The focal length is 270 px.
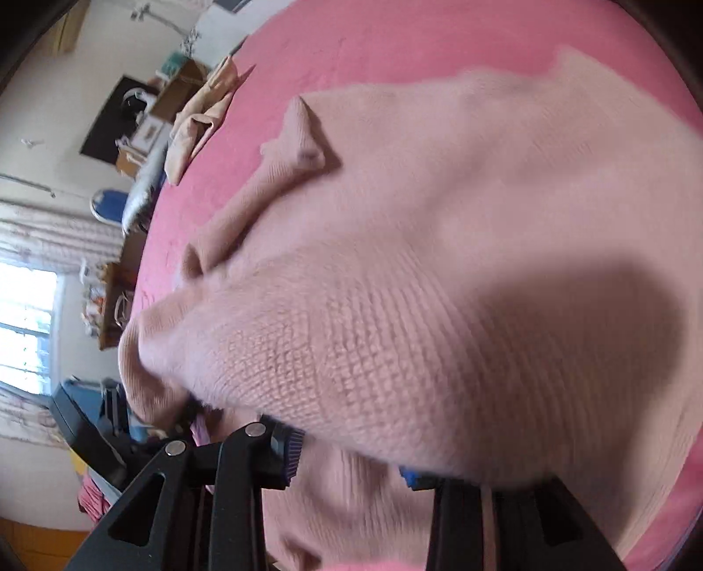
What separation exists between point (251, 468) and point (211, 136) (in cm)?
62.0

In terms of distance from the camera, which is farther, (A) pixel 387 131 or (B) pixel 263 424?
(A) pixel 387 131

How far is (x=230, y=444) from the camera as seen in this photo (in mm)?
69

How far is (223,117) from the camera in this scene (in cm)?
43.4

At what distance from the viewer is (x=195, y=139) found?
1.434ft

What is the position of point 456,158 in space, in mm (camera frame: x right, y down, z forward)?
(62, -83, 129)

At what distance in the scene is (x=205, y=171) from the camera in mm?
397

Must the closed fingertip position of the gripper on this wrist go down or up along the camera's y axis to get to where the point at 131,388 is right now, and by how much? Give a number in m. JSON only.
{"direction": "down", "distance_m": 0.039}

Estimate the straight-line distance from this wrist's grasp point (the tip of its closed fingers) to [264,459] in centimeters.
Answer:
6.6

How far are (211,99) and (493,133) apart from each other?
0.61 metres

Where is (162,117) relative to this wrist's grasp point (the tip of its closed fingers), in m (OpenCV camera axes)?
(-1.261, -1.327, 1.061)

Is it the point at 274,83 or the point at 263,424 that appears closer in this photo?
the point at 263,424

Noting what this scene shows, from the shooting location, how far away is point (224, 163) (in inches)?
13.57

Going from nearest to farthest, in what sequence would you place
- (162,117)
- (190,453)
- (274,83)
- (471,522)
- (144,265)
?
(471,522)
(190,453)
(274,83)
(144,265)
(162,117)

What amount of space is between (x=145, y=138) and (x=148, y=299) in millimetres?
1547

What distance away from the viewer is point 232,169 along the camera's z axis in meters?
0.32

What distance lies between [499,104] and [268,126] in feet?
0.94

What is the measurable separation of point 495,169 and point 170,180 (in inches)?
26.37

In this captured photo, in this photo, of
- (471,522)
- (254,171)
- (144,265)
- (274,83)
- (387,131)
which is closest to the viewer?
(471,522)

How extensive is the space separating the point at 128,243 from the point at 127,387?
1.65 m

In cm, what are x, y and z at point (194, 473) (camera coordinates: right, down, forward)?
(-4.6, 5.0, 6.1)

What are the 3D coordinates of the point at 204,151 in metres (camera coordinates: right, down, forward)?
(-0.302, -0.327, 0.449)

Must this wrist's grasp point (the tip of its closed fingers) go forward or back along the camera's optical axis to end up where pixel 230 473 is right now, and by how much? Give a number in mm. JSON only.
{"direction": "back", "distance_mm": 73}

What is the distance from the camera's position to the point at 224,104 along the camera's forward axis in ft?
1.42

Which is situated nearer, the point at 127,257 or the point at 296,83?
the point at 296,83

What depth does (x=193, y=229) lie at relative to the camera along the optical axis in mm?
352

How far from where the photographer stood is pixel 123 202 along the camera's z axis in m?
1.10
